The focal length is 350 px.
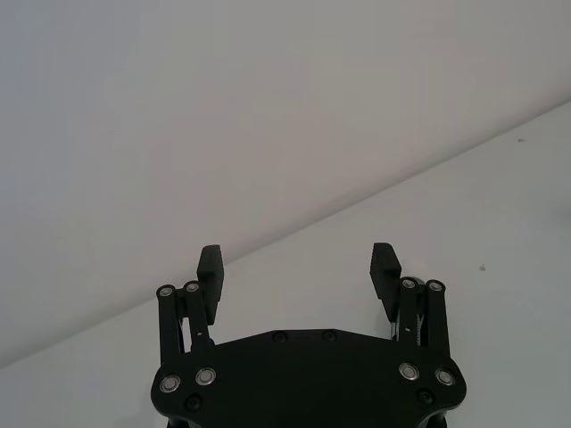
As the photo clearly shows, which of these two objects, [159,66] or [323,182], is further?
[323,182]

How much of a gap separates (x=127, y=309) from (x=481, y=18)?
505 millimetres

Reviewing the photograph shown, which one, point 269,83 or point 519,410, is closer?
point 519,410

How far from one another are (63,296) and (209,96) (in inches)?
8.89

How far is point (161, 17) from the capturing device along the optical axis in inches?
10.29

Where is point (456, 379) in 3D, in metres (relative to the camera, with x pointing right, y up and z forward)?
(0.045, -0.043, 0.092)

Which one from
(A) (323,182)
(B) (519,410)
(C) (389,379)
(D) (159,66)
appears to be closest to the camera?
(C) (389,379)

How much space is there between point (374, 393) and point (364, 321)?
192 millimetres

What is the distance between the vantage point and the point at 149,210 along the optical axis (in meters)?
0.316

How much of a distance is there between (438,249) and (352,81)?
18.7cm

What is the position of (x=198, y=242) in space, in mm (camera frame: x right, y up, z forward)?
(-86, -27, 351)

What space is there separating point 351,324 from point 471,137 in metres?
0.353

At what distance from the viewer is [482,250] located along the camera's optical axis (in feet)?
1.029

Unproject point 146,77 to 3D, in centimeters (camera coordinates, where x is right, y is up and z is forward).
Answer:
(-10.9, 10.9, 27.5)

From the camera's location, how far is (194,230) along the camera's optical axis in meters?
0.343

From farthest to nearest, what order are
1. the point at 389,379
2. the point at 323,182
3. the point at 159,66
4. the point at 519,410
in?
1. the point at 323,182
2. the point at 159,66
3. the point at 519,410
4. the point at 389,379

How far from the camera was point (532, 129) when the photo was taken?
1.614ft

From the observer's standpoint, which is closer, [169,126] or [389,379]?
[389,379]

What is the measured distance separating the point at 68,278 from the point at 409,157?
1.312 feet

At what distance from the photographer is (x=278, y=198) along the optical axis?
374 millimetres

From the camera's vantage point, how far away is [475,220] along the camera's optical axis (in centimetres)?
35.0

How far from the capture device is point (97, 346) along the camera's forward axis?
30.8 centimetres

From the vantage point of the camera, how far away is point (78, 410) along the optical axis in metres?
0.259
